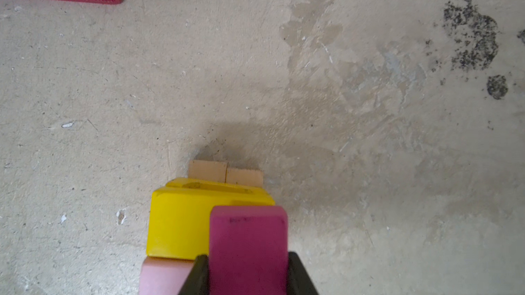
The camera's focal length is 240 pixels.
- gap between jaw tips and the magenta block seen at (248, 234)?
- Something like 19 mm.
